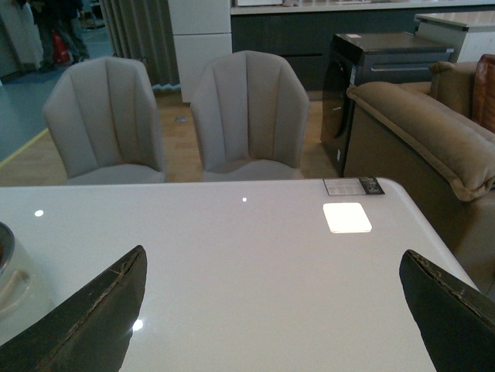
* **fingertip distance (the pot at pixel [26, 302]) (m):** 0.406
